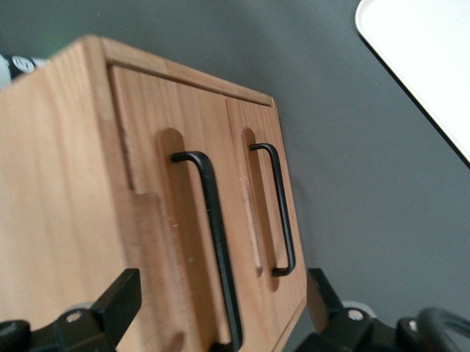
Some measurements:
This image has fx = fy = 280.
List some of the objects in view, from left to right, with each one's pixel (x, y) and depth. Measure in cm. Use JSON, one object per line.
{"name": "wooden cabinet", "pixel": [92, 190], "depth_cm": 18.8}
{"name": "white tray", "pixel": [424, 43], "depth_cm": 35.9}

